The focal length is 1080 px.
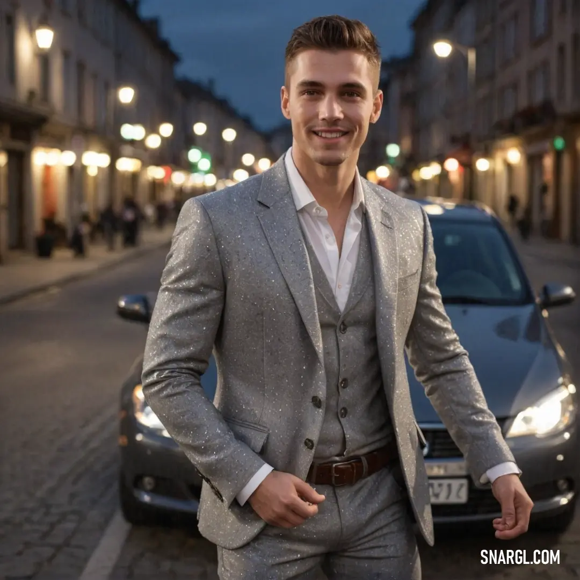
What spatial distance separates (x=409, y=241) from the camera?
107 inches

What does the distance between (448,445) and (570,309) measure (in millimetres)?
12481

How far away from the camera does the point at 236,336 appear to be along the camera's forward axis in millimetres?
2482

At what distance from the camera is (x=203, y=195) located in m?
2.55

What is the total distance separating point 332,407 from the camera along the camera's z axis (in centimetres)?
251

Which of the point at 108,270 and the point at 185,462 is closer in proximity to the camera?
the point at 185,462

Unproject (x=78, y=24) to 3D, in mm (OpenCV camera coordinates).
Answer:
(-8006, -10040, 40938)

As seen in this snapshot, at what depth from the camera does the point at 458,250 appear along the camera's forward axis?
706 centimetres

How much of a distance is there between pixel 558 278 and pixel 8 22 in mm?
17259

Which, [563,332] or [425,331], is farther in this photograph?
[563,332]

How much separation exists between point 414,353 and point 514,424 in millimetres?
2504

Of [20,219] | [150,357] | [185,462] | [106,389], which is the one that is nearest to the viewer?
[150,357]

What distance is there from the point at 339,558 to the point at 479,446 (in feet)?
1.46

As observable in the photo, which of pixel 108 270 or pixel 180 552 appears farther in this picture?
pixel 108 270

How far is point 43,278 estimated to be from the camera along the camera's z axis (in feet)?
74.8

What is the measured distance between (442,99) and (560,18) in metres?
38.1

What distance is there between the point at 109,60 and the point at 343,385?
1874 inches

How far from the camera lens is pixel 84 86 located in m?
42.2

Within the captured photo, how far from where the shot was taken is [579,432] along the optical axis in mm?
6773

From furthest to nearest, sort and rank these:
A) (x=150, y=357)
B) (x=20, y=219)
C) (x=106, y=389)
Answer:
(x=20, y=219) > (x=106, y=389) > (x=150, y=357)

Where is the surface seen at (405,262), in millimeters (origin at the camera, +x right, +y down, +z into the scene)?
(286, -68, 2670)

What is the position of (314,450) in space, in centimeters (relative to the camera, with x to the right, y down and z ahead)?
(6, 37, 249)

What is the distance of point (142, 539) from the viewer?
557 cm
